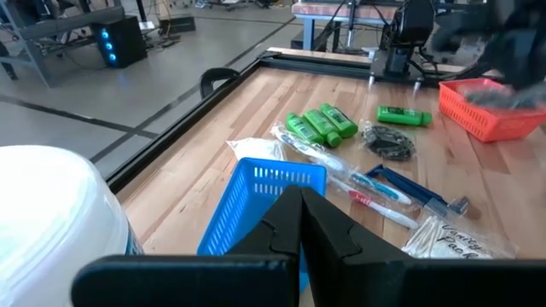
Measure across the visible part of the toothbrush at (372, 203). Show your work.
Real size ~ 11.5 cm
Edge pixels: (335, 184), (417, 227)
Size in pixels = sqrt((417 - 335)**2 + (227 - 184)**2) = 93 px
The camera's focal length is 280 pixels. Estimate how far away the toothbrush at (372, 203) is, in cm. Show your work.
Distance from the camera = focal length * real size / size in pixels = 280 * 11.5 / 93 = 34.6 cm
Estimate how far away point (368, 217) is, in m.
0.36
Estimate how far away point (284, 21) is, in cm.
537.6
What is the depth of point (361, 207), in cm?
37.2
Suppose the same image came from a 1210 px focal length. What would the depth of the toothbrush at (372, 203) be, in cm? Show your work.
Distance from the camera = focal length * real size / size in pixels = 1210 * 11.5 / 93 = 149.6 cm
